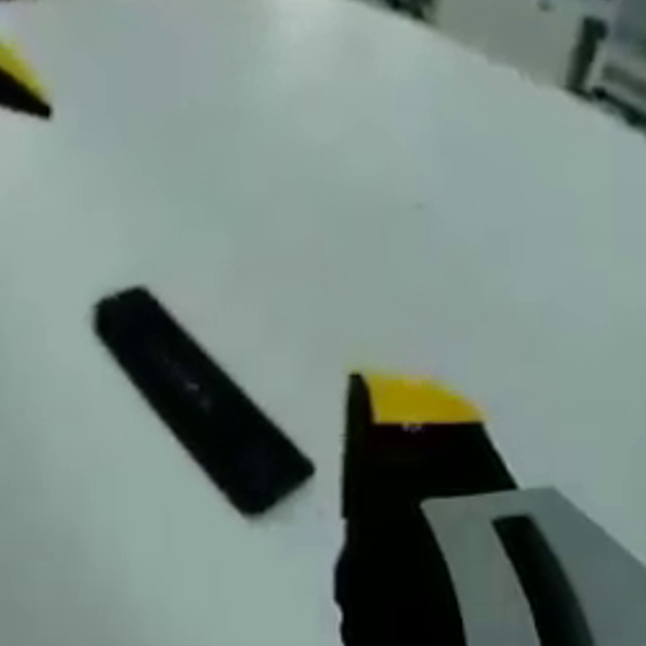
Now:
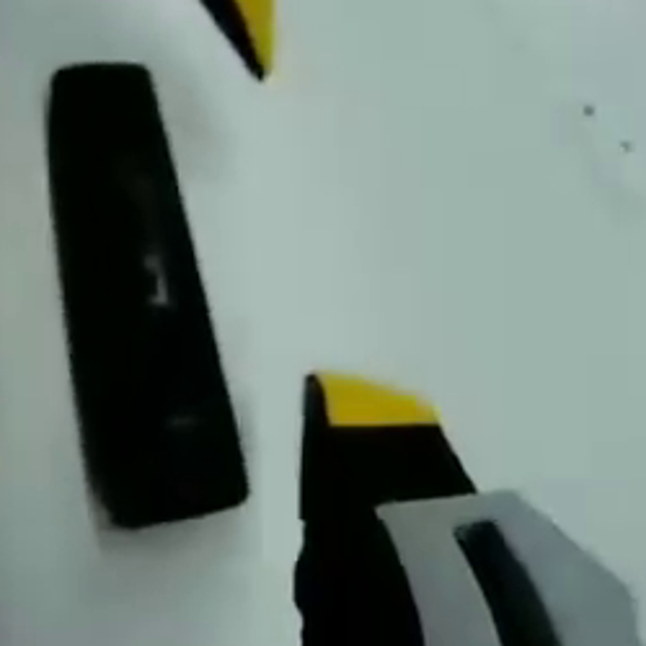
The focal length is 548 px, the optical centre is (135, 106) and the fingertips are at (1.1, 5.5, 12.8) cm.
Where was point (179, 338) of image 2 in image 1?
[230, 408]
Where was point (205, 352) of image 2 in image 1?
[248, 409]
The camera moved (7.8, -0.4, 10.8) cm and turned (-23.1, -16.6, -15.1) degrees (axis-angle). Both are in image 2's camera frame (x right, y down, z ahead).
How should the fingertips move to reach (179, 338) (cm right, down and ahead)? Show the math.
Match in image 1: (230, 408)
Lens distortion: significant, but it mostly cancels in the depth
Corrected for the turn = (230, 408) rotated by (23.1, 16.6, 15.1) degrees = (329, 207)
Shift in x = 329 - 179 = 150 px
Pixels from centre = 329 - 135 = 194 px
Depth = (focal length * move right - pixels from centre * move ahead) / shift = (548 * 7.8 - 194 * 10.8) / 150 = (4274.4 - 2095.2) / 150 = 2179.2 / 150 = 14.5 cm
Right of the camera ≈ 1.3 cm
Down from the camera ≈ 6.6 cm
From the fingertips = (right, down, depth) - fingertips = (1.3, 6.6, 14.5) - (1.1, 5.5, 12.8) = (0.2, 1.1, 1.7) cm
Is that point where the fingertips would close? no
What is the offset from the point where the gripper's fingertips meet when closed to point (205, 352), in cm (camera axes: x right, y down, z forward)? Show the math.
Match in image 1: (248, 409)
Lens distortion: significant, but it mostly cancels in the depth
Corrected for the turn = (248, 409) rotated by (23.1, 16.6, 15.1) degrees = (346, 213)
Shift in x = 346 - 205 = 141 px
Pixels from centre = 346 - 135 = 211 px
Depth = (focal length * move right - pixels from centre * move ahead) / shift = (548 * 7.8 - 211 * 10.8) / 141 = (4274.4 - 2278.8) / 141 = 1995.6 / 141 = 14.2 cm
Right of the camera ≈ 2.0 cm
Down from the camera ≈ 6.9 cm
From the fingertips = (right, down, depth) - fingertips = (2.0, 6.9, 14.2) - (1.1, 5.5, 12.8) = (0.9, 1.4, 1.4) cm
Is that point where the fingertips would close? maybe
